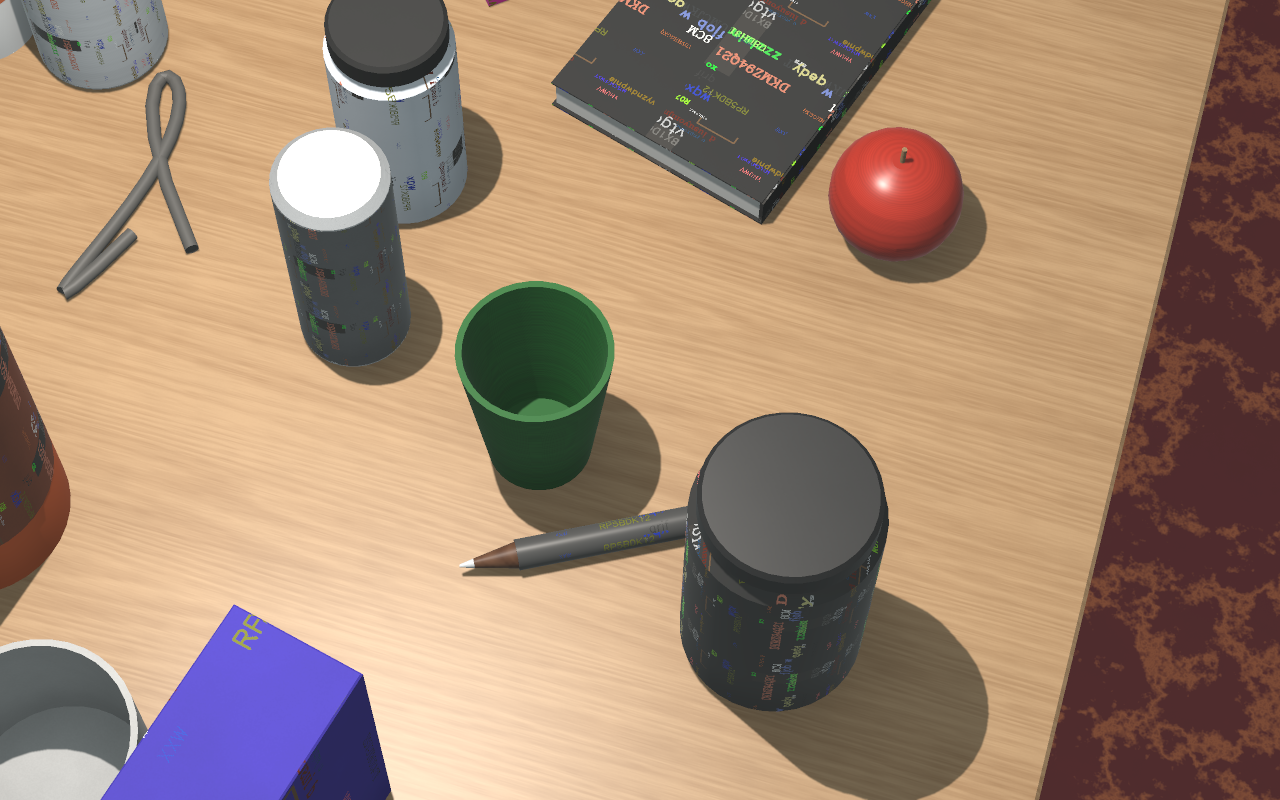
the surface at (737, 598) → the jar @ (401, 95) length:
28.8 centimeters
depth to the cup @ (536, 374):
116.8 centimeters
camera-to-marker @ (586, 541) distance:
114.1 centimeters
